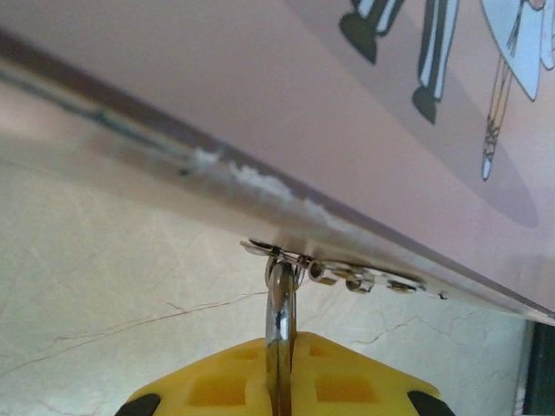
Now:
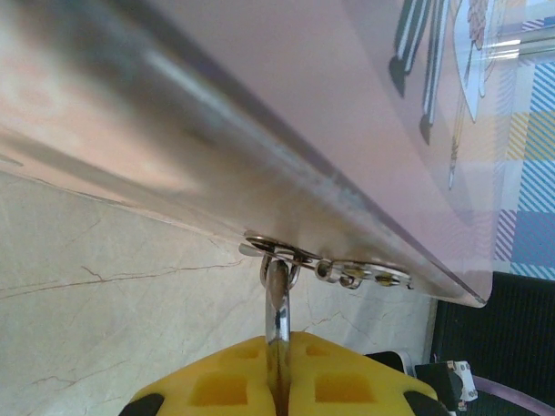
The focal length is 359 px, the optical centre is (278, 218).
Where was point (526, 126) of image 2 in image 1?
out of view
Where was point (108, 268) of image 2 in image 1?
[189, 302]
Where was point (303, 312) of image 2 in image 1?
[376, 320]
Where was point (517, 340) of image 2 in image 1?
out of view
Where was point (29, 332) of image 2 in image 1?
[132, 359]
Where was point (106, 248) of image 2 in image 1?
[186, 285]
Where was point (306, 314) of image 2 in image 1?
[379, 322]
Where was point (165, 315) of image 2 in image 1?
[240, 336]
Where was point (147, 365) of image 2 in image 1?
hidden
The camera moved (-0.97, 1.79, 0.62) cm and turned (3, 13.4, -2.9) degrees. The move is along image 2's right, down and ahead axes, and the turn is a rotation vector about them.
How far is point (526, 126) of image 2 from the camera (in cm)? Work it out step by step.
Same point in image 1: out of view, so can't triangulate
Depth by eye ~ 62.1 cm
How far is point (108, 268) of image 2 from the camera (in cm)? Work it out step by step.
Same point in image 1: (189, 302)
Lens distortion: small
Without the rotation = (189, 302) rotated by (-3, -13.4, 2.9) degrees = (85, 324)
Disparity in y = 324 - 268 = 56 px
Pixels from centre = 324 - 218 = 106 px
Depth = (focal length * move down - pixels from centre * move ahead) / disparity = (359 * 1.79 - 106 * 0.62) / 56 = (642.61 - 65.72) / 56 = 576.89 / 56 = 10.3 cm
